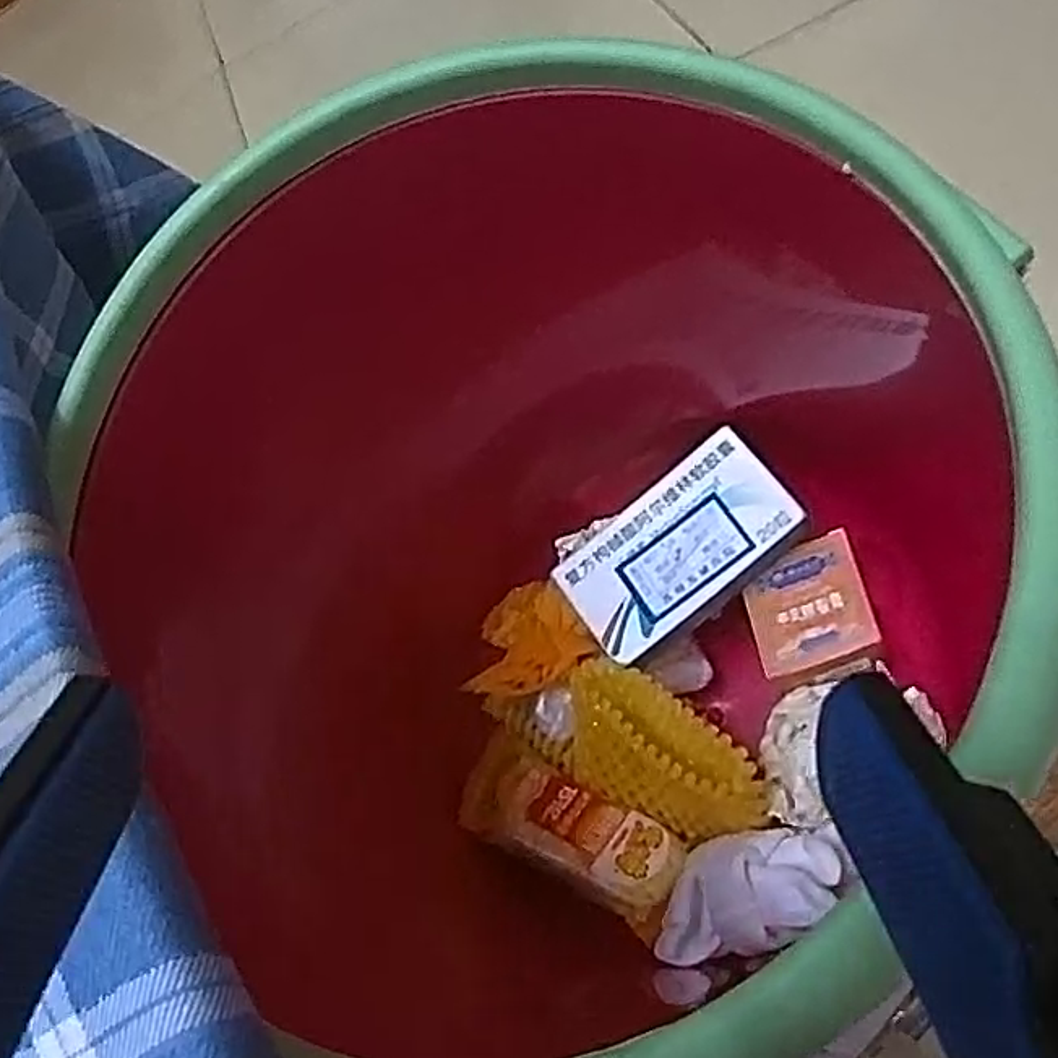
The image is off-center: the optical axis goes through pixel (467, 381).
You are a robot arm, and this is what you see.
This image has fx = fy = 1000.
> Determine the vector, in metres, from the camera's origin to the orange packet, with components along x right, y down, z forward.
0.124, 0.066, 0.348
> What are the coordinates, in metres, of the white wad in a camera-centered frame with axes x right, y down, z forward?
0.094, 0.162, 0.307
